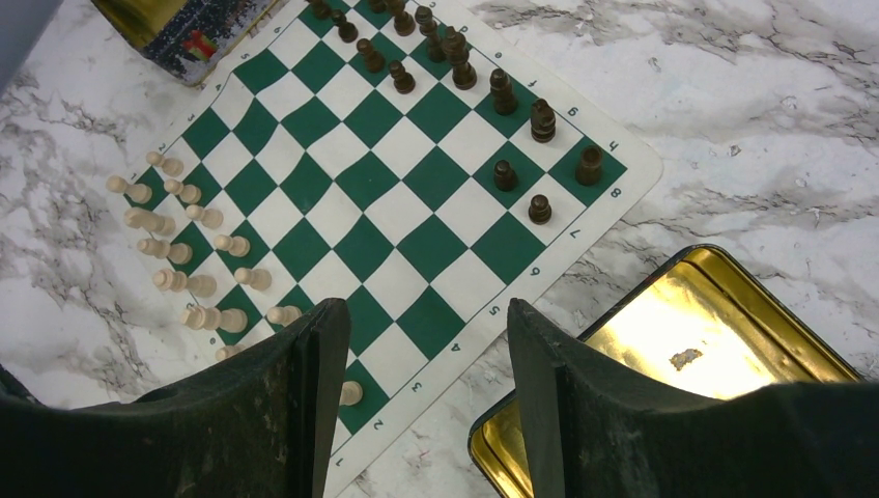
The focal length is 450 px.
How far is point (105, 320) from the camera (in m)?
0.377
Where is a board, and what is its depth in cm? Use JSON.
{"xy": [340, 166], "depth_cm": 34.8}
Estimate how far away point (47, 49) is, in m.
0.465
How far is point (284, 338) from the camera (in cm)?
10.7
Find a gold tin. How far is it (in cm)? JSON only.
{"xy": [700, 329], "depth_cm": 26.5}
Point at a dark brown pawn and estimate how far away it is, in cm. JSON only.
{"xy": [373, 59], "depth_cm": 34.9}
